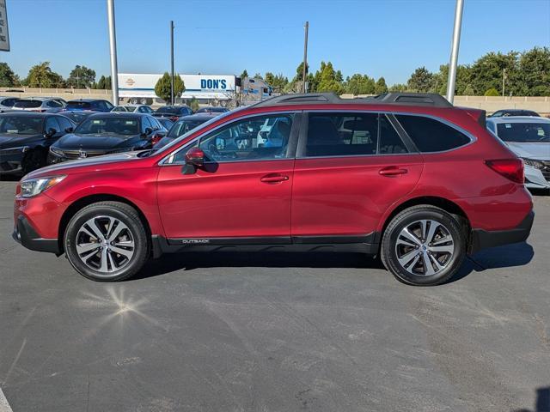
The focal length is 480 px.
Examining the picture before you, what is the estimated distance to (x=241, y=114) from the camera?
15.6 feet

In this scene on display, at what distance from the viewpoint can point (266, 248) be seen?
15.8ft

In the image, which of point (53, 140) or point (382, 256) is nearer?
point (382, 256)

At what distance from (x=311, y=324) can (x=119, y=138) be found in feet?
26.3

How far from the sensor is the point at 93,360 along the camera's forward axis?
3.34 meters

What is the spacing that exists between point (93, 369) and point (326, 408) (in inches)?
61.9

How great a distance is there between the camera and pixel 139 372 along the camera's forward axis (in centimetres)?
320

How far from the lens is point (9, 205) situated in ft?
27.5

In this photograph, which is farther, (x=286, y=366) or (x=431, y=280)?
(x=431, y=280)

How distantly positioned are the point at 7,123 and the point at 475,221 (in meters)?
10.9

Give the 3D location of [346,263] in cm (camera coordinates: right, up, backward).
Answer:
(82, -66, -551)

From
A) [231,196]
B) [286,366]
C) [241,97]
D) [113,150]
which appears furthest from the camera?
[241,97]

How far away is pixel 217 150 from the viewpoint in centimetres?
476

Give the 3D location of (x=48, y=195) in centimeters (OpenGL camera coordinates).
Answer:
(-221, 10, -470)

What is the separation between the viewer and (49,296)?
444 cm

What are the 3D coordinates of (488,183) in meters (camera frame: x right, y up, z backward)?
(2.08, 0.22, -4.68)

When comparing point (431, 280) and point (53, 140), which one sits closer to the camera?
point (431, 280)

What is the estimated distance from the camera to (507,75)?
65750 millimetres

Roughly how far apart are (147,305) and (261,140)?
1.90 m

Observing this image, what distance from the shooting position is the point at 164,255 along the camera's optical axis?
5.79m

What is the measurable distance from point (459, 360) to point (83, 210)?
3.58m

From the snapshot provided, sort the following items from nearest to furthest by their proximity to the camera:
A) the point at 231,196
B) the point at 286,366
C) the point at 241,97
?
1. the point at 286,366
2. the point at 231,196
3. the point at 241,97

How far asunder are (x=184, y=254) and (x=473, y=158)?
340cm
